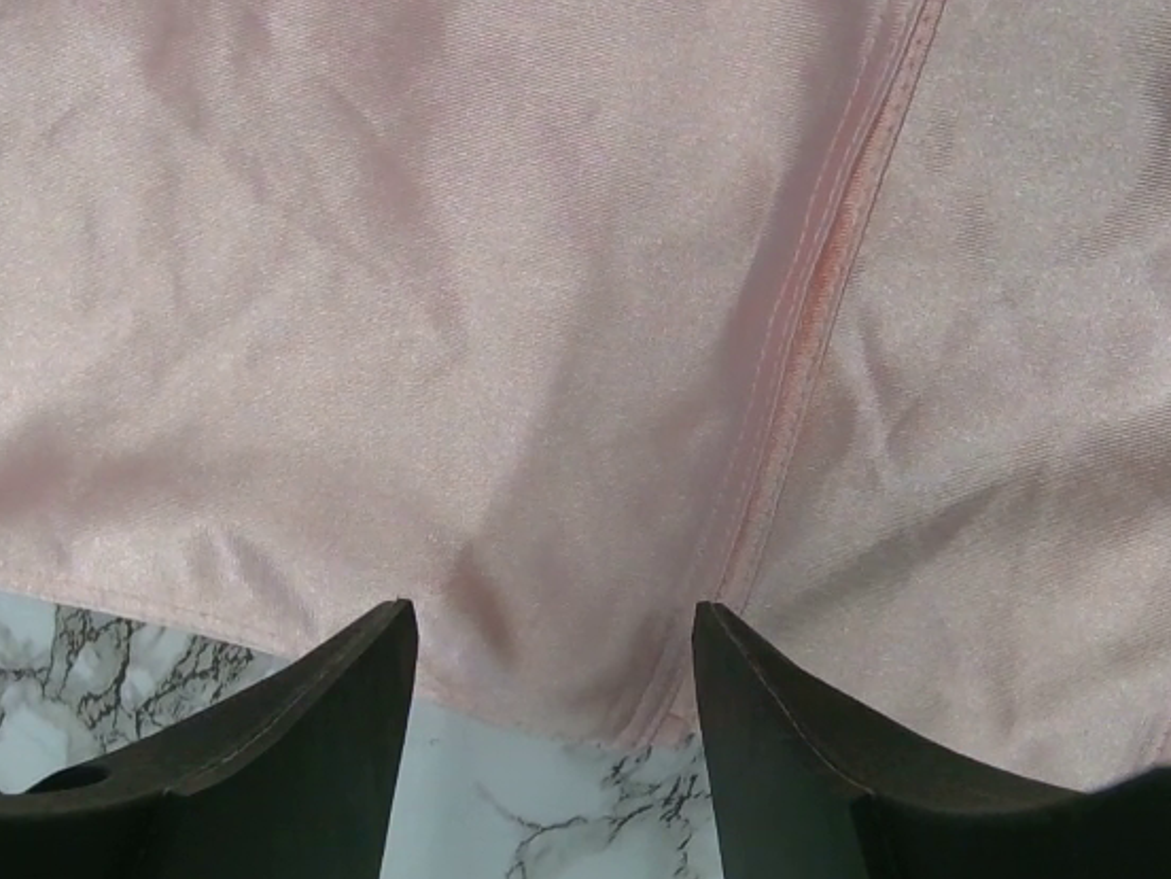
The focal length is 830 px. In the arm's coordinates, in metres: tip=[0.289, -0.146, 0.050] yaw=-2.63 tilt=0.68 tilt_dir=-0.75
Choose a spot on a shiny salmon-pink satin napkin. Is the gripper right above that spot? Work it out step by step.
Shiny salmon-pink satin napkin: at (565, 321)
Spot straight below the gripper: (591, 567)
Offset right in the picture ≈ -0.004 m
Offset up in the picture ≈ 0.052 m
Picture right, in the arm's axes = (cos(yaw), sin(yaw)) = (cos(-2.63), sin(-2.63)) = (-0.872, -0.490)
Picture up, in the arm's axes = (-sin(yaw), cos(yaw)) = (0.490, -0.872)
Move = offset right × picture right + offset up × picture up = -0.004 × (-0.872, -0.490) + 0.052 × (0.490, -0.872) = (0.029, -0.043) m
Goal = tip + move = (0.289, -0.146) + (0.029, -0.043) = (0.318, -0.189) m
Length of the move = √(0.029² + (-0.043)²) = 0.052 m
Lined up (within 0.02 m)? 0.052 ≥ 0.02, so no
